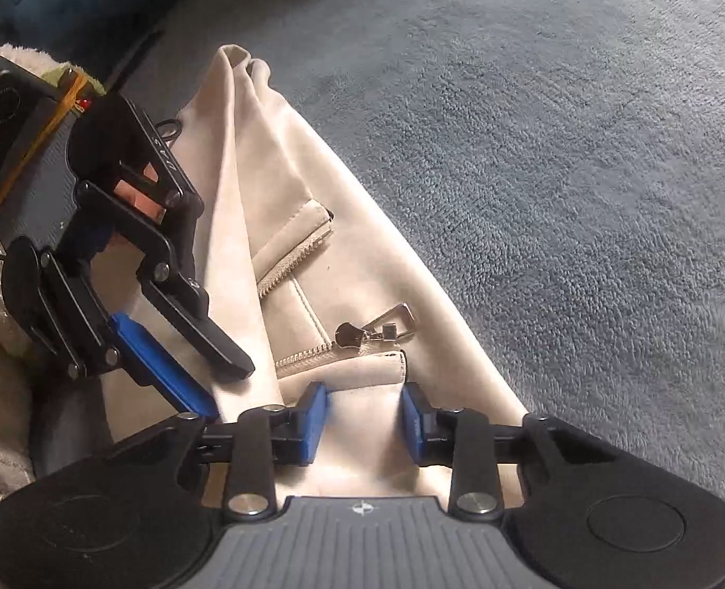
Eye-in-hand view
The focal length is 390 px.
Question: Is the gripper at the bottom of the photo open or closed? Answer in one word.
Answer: Open

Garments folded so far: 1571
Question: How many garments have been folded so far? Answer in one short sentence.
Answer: 1571 garments have been folded so far.

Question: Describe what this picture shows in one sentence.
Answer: Black grippers with blue pads are at a beige garment with a zip, which lies on a fuzzy blue-grey surface.

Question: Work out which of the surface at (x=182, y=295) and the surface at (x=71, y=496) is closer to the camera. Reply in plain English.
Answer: The surface at (x=71, y=496) is closest.

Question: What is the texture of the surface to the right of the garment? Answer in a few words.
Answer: Soft, fuzzy and short-piled

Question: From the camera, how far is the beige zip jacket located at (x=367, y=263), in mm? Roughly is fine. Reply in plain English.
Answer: 182 mm from the camera.

